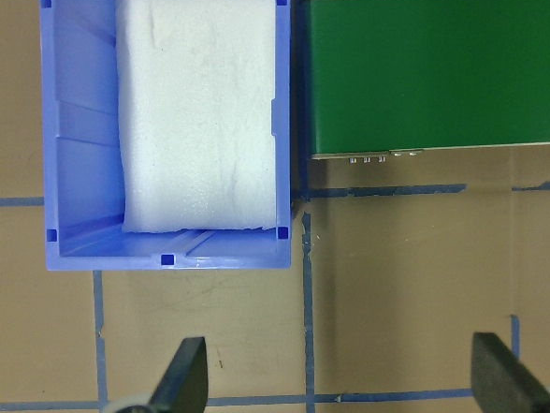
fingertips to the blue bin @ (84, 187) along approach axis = 239 mm.
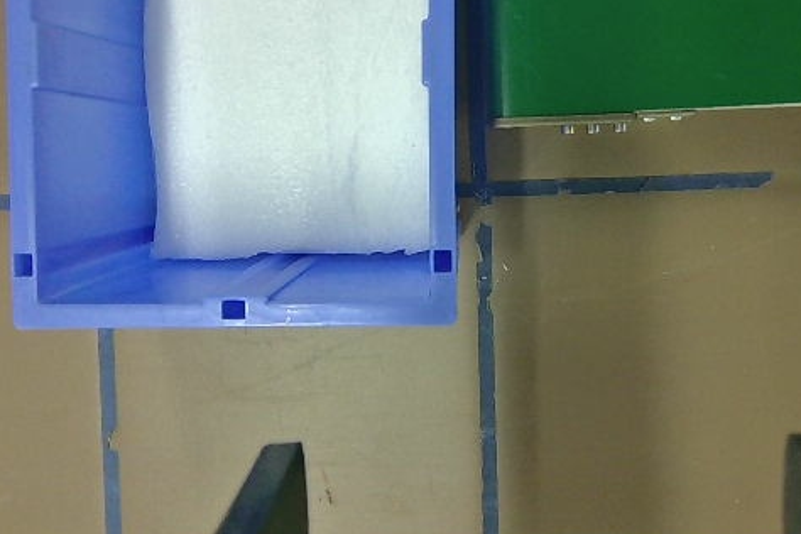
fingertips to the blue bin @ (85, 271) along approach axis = 232 mm.
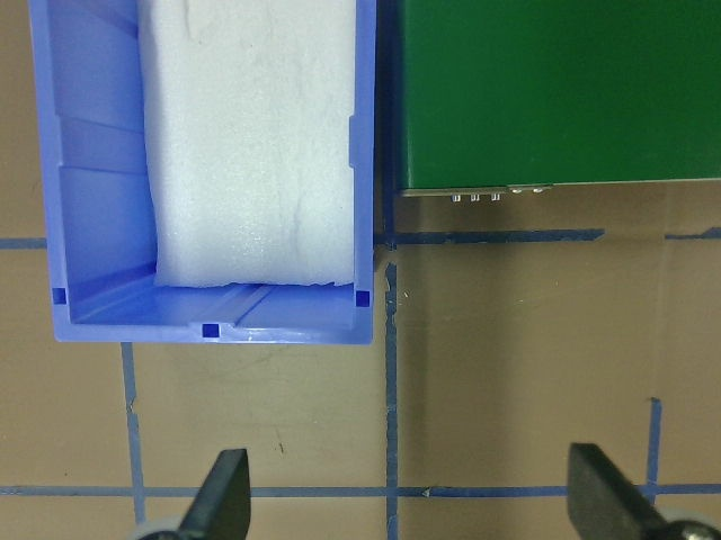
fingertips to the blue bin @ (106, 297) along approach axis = 211 mm.
